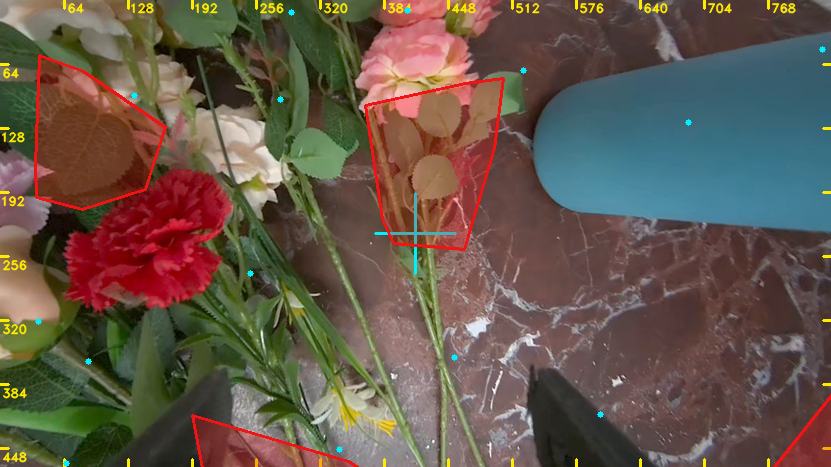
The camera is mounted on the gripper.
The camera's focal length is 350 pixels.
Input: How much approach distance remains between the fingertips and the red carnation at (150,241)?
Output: Around 57 mm to go.
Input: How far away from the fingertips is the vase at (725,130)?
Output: Estimated at 193 mm.
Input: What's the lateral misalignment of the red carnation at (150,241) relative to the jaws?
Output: Around 93 mm left.
